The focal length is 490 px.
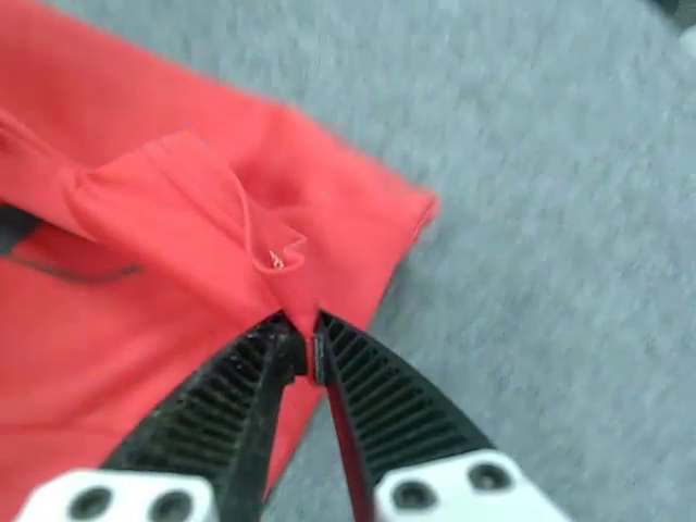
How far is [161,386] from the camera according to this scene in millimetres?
214

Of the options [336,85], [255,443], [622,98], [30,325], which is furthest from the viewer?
[622,98]

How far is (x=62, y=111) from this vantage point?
0.216m

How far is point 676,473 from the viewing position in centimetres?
32.1

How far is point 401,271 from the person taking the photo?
0.876 feet

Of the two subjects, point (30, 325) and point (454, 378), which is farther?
point (454, 378)

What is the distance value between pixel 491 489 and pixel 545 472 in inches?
9.56

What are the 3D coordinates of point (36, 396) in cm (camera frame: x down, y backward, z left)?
(5.8, -20.2, 12.4)

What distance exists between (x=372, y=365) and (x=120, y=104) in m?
0.181

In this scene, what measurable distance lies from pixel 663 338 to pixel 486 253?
142 millimetres

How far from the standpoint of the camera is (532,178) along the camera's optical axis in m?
0.294

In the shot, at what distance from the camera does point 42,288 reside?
0.211 m

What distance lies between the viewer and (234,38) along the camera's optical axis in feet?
0.826

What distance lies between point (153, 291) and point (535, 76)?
0.249 metres

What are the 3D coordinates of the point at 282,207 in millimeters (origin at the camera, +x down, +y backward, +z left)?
(-21, -222, 27)

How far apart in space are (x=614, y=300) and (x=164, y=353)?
264 mm

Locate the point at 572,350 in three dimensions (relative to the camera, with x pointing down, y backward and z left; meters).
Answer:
(0.058, -0.295, -0.137)

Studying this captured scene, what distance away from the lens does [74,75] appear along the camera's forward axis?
21.8 centimetres

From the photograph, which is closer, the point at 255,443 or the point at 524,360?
the point at 255,443

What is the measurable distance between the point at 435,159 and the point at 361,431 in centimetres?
21.1

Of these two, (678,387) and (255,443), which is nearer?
(255,443)

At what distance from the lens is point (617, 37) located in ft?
1.049

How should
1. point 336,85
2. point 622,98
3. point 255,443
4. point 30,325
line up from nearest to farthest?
point 255,443 → point 30,325 → point 336,85 → point 622,98
